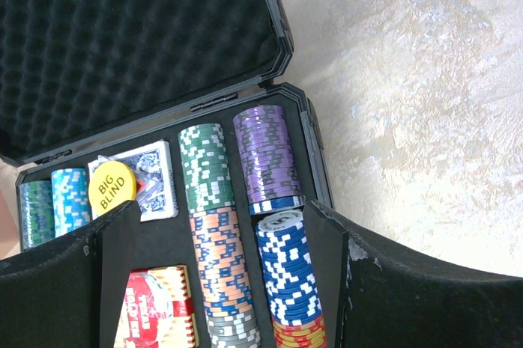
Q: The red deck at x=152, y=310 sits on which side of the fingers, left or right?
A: Left, judging by the image.
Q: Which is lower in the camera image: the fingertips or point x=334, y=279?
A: In the camera image, point x=334, y=279 appears lower than the fingertips.
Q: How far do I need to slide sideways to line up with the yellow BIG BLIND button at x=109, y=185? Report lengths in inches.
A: 3.8 in to the left to line up with the yellow BIG BLIND button at x=109, y=185.
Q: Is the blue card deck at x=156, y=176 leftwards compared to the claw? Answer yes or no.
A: Yes.
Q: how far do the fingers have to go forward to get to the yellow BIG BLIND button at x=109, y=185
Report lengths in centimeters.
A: The yellow BIG BLIND button at x=109, y=185 is 8.5 cm ahead.
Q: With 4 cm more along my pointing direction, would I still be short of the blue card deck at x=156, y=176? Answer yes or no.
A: Yes.
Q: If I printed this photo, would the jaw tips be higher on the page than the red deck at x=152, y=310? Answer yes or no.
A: Yes.
